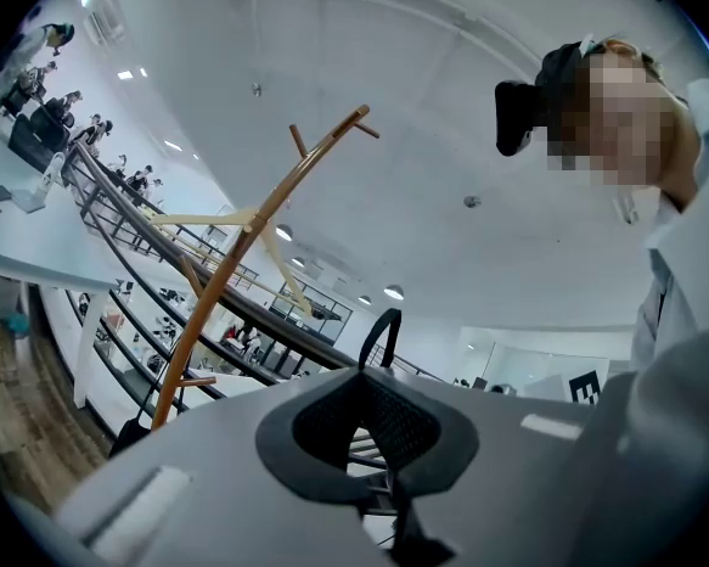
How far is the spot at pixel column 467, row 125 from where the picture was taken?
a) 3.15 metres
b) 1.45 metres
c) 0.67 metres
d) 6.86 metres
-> b
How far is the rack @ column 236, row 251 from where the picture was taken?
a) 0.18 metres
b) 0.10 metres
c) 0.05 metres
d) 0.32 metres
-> d
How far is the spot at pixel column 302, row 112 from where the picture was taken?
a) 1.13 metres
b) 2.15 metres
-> b
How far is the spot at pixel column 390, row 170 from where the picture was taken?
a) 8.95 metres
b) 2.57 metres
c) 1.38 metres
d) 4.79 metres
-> b
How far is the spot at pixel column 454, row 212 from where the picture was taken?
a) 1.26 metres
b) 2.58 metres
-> b
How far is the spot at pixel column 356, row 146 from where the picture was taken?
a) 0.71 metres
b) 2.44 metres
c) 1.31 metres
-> b
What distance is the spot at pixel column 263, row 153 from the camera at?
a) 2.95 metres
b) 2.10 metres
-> a
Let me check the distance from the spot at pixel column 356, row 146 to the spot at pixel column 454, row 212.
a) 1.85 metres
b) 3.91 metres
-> a
